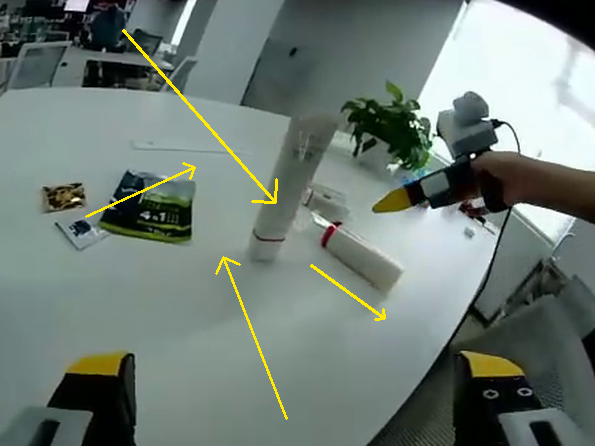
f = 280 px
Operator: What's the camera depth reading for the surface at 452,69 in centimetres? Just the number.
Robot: 202.7
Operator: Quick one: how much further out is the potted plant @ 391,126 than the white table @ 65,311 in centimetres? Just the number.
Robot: 80.4
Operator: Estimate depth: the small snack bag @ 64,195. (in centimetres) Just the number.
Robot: 27.3
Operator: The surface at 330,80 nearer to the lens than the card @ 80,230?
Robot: No
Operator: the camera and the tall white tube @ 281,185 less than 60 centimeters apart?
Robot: Yes
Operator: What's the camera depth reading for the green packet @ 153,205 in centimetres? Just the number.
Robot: 33.7
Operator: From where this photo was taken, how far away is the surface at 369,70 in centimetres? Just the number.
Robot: 255.1
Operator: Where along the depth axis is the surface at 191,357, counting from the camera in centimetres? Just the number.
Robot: 19.7
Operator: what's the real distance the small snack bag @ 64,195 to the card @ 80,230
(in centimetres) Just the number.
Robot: 8.3
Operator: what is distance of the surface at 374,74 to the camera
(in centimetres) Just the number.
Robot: 252.3
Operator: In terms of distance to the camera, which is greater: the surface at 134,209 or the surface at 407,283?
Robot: surface at 407,283
